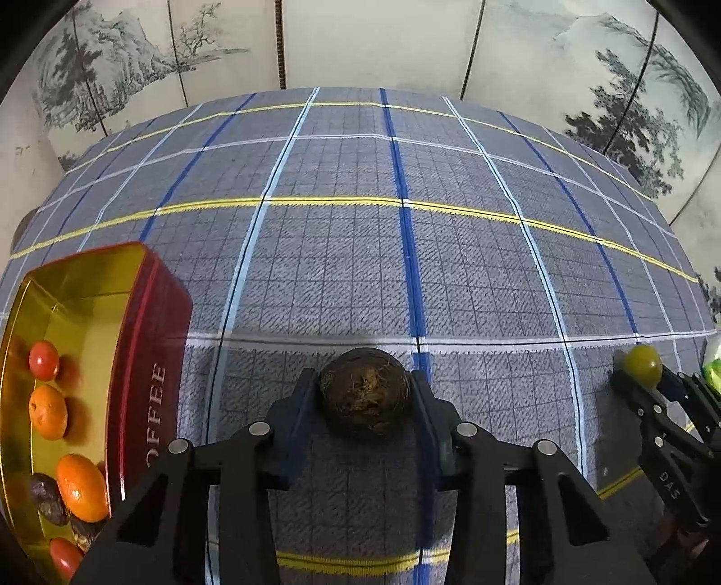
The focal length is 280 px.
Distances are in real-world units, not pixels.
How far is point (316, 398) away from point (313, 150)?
0.22 m

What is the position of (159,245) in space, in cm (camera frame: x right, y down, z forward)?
(-15.1, -4.4, 16.4)

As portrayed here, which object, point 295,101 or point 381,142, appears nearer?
point 381,142

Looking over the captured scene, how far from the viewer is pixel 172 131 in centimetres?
27.2

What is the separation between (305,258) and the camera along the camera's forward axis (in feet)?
0.53

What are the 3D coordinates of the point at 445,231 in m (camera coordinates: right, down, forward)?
(0.059, -0.051, 0.181)

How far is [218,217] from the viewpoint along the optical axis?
17.8 cm

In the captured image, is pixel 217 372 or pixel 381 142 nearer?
pixel 217 372

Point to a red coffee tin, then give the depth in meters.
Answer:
(149, 360), 0.094 meters

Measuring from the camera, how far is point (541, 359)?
0.447 ft

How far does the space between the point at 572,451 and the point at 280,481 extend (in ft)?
0.51

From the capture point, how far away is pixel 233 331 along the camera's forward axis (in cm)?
13.6

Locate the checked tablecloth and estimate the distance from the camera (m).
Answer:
[361, 270], 0.159 m

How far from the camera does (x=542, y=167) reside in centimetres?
25.8

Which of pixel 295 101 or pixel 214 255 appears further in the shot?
pixel 295 101

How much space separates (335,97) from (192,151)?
211 mm

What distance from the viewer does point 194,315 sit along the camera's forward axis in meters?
0.14

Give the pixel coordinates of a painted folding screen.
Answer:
(361, 45)

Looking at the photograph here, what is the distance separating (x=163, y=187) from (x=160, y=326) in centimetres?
18.2

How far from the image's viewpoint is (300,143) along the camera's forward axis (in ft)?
0.76
